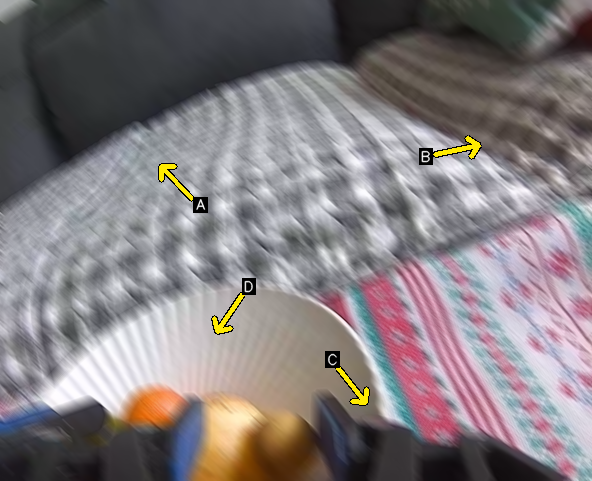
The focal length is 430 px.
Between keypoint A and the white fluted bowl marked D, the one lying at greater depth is keypoint A.
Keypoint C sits 14.8cm from the camera.
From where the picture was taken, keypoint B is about 31.0cm away.
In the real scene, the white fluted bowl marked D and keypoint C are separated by 10.3cm, point to point.
